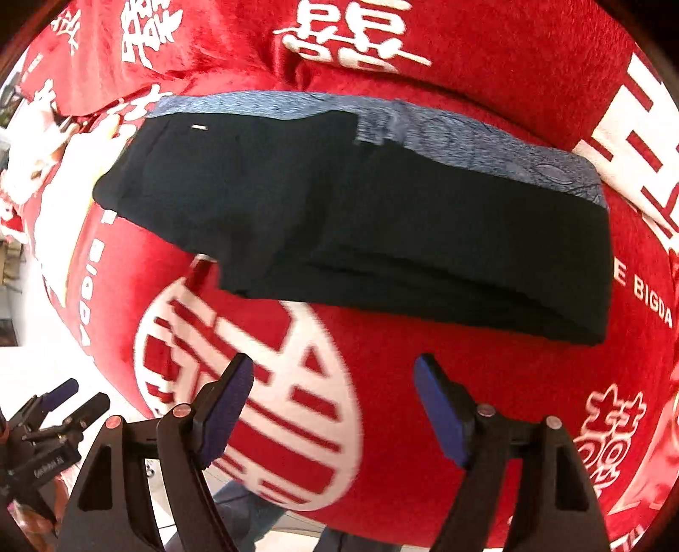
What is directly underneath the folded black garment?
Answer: A red fabric with white markings
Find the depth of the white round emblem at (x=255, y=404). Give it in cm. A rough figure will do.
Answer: 20
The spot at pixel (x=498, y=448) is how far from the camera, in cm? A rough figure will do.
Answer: 5
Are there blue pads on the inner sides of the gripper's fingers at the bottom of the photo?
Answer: Yes, the gripper's fingers have blue pads on their inner sides.
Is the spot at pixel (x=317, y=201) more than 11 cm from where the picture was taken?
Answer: yes
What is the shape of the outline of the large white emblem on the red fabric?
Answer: Round
